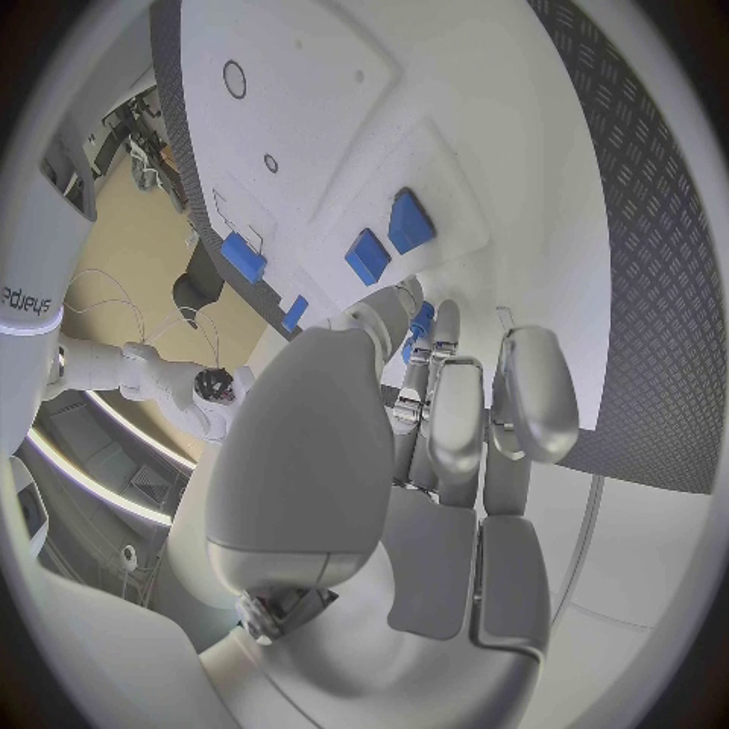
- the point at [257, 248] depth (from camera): 0.187 m
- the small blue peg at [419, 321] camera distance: 0.130 m
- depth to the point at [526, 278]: 0.083 m
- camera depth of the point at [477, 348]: 0.147 m
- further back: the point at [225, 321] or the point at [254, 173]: The point at [225, 321]
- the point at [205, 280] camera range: 1.009 m
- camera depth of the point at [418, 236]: 0.086 m
